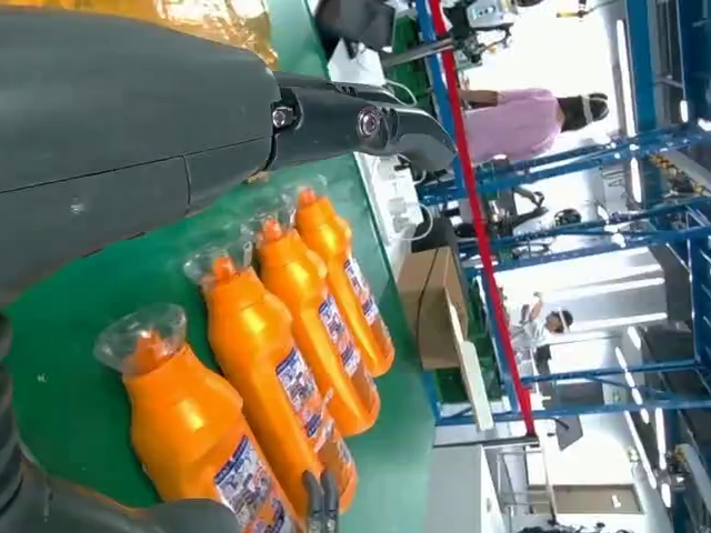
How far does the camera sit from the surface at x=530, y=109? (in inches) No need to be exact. about 96 inches
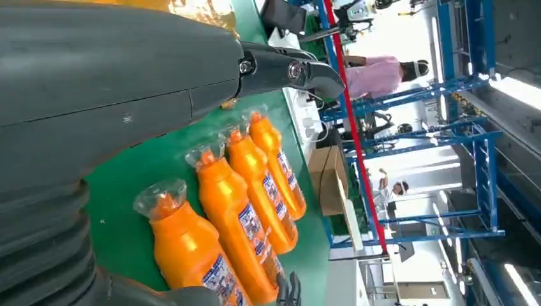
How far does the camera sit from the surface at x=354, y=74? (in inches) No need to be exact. about 97 inches
